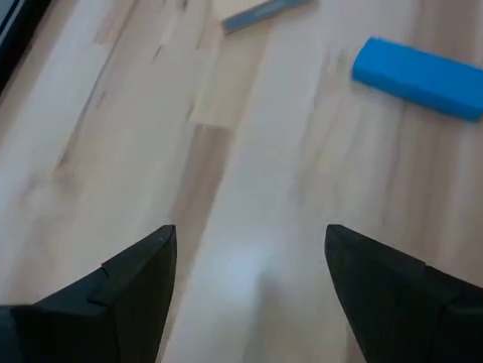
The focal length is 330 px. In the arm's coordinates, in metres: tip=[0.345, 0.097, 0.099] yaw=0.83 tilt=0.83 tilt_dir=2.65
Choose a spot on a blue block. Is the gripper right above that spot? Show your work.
Blue block: at (437, 82)
Spot straight below the gripper: (279, 281)
Error right in the picture ~ 0.100 m
Error up in the picture ~ 0.101 m
Picture right, in the arm's axes = (cos(yaw), sin(yaw)) = (cos(0.83), sin(0.83)) = (0.675, 0.738)
Picture up, in the arm's axes = (-sin(yaw), cos(yaw)) = (-0.738, 0.675)
Move = error right * picture right + error up * picture up = 0.100 * (0.675, 0.738) + 0.101 * (-0.738, 0.675) = (-0.007, 0.142) m
New position = tip + move = (0.345, 0.097) + (-0.007, 0.142) = (0.338, 0.239) m
Distance to move = sqrt((-0.007)**2 + 0.142**2) = 0.142 m
Lined up (within 0.02 m)? 0.142 >= 0.02, so no
